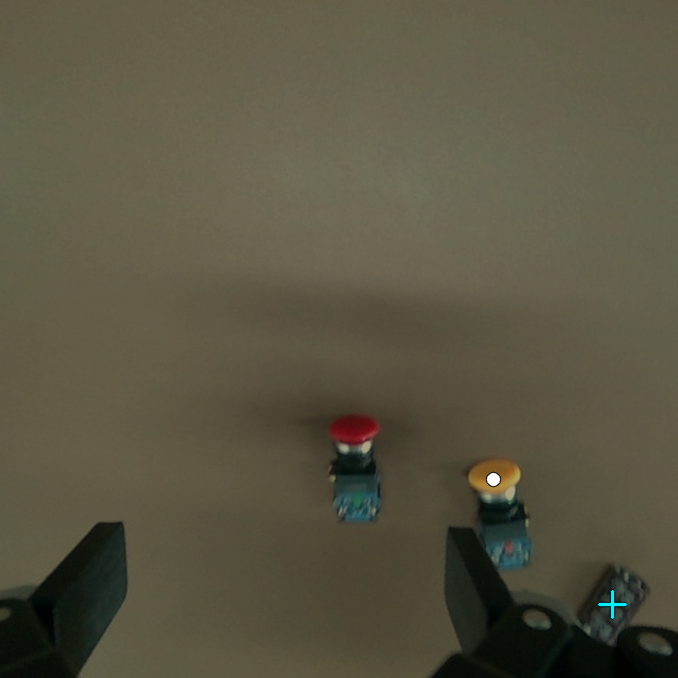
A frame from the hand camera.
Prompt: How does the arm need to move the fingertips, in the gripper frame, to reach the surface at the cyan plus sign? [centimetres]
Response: 23.8 to the right, then 17.7 down, then 24.3 forward

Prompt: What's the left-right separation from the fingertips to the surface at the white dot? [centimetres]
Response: 13.9 to the right

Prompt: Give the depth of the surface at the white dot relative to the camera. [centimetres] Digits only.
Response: 41.3

